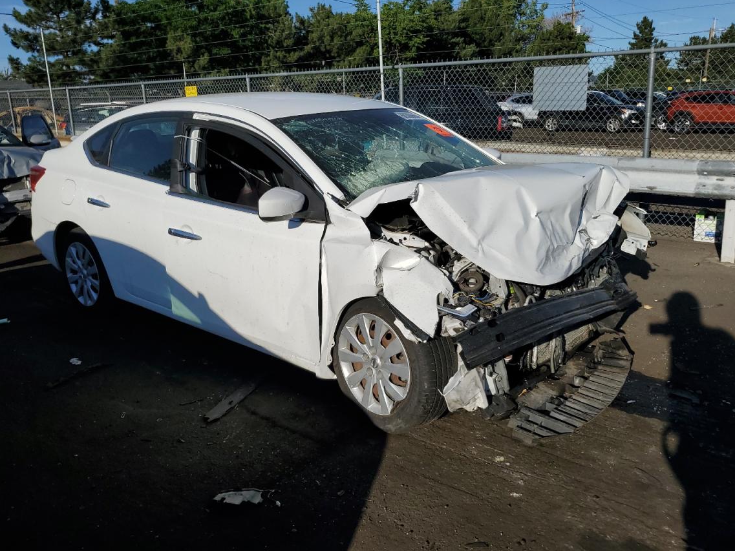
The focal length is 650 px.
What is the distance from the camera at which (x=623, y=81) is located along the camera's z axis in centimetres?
943

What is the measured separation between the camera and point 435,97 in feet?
37.9

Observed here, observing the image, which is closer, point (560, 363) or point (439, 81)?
point (560, 363)

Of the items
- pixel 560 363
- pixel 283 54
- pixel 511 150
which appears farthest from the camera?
pixel 283 54

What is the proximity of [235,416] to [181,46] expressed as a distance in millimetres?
38679

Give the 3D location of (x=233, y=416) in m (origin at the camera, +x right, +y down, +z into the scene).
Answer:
(-0.82, 0.86, 3.98)

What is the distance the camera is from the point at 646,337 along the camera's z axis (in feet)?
16.7

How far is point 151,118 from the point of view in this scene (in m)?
4.90

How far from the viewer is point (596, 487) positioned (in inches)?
126

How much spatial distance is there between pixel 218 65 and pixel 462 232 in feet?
139

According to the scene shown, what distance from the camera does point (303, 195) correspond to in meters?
3.76

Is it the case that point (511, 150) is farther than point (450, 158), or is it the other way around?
point (511, 150)

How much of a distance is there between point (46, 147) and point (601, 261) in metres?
8.17

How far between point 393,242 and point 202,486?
1.58 meters

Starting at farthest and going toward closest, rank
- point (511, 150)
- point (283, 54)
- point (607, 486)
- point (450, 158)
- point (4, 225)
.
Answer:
point (283, 54), point (511, 150), point (4, 225), point (450, 158), point (607, 486)

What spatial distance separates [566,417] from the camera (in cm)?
346

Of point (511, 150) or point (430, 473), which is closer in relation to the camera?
point (430, 473)

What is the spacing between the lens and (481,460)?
3.45 m

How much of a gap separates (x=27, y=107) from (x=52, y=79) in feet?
91.3

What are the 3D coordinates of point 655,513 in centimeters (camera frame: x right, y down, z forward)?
(131, 109, 297)

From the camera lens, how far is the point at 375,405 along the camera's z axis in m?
3.64

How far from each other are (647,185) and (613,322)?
3343mm

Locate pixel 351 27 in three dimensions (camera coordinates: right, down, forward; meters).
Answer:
(-1.12, -17.32, 45.39)
